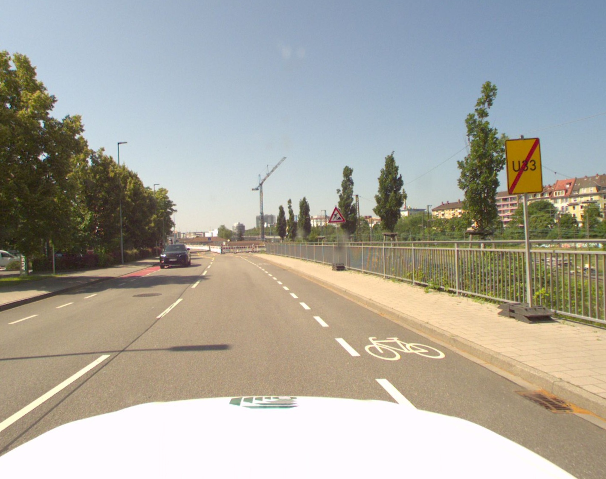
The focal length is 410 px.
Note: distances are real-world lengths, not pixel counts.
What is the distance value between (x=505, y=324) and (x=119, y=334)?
6.31 metres

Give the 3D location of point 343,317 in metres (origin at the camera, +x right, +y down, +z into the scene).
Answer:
(0.79, 1.55, 8.49)

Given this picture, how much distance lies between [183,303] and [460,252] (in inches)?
272

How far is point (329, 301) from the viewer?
1063cm

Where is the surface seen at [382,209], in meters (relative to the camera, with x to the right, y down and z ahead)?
(3.43, -1.33, 18.84)

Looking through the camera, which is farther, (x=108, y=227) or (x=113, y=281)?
(x=108, y=227)

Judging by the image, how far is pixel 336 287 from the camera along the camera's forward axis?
1346 centimetres

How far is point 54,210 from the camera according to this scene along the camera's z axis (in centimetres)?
1861

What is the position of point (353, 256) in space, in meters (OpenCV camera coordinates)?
(2.22, 0.75, 19.11)

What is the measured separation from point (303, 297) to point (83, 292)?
817 centimetres

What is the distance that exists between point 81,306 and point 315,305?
20.5 feet

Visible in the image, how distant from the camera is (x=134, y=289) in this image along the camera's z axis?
14.3 meters

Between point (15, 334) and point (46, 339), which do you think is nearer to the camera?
point (46, 339)

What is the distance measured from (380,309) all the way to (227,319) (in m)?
3.40

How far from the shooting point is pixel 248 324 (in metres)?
7.60

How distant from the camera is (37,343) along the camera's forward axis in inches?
248

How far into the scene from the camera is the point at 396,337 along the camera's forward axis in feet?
22.0

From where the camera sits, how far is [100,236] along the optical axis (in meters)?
32.5

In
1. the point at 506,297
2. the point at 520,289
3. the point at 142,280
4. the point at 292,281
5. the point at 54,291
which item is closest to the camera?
the point at 520,289

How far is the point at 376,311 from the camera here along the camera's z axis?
9.21m

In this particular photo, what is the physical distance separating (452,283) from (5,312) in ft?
37.4

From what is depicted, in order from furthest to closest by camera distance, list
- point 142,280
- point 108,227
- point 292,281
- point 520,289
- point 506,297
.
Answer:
point 108,227 > point 142,280 > point 292,281 > point 506,297 > point 520,289

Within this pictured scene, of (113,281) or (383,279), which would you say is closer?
(383,279)
